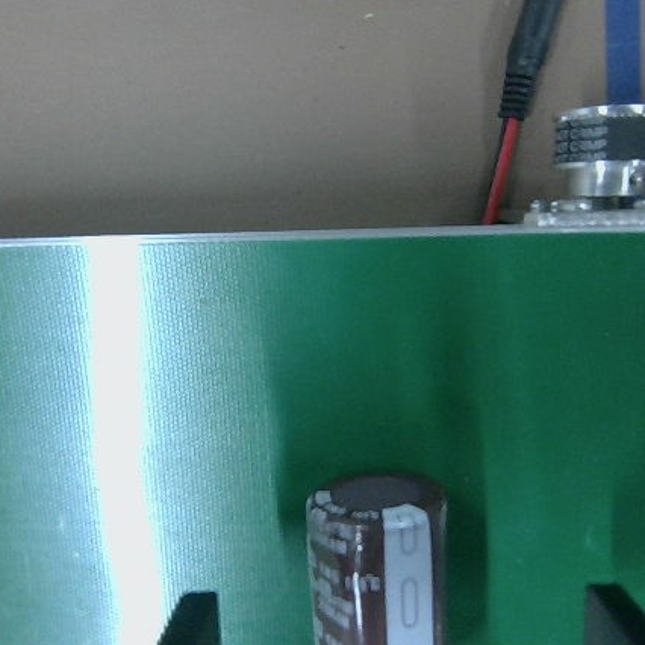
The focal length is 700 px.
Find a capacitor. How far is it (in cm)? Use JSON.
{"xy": [382, 597], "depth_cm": 14.9}
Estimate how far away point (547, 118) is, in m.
0.209
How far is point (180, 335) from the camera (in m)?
0.164
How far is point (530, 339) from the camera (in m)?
0.157
